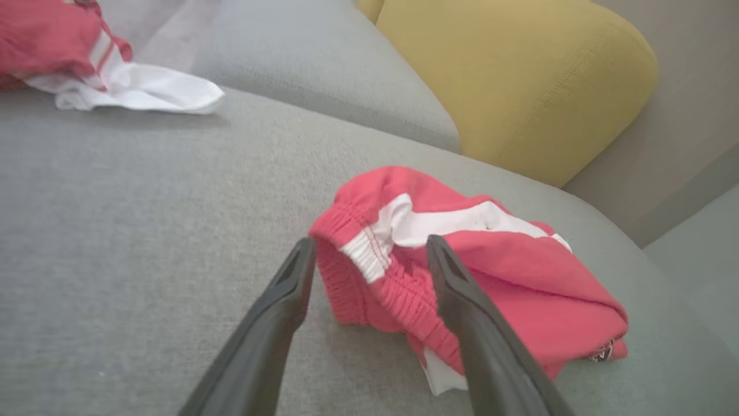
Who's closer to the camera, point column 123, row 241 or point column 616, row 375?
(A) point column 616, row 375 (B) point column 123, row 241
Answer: B
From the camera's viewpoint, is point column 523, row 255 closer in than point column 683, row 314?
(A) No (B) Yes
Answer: B
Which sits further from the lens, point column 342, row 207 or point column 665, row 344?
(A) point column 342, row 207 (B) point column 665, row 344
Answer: B
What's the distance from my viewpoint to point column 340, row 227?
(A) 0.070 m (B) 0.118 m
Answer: B
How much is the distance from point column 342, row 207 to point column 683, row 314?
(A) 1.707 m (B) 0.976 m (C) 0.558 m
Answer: C
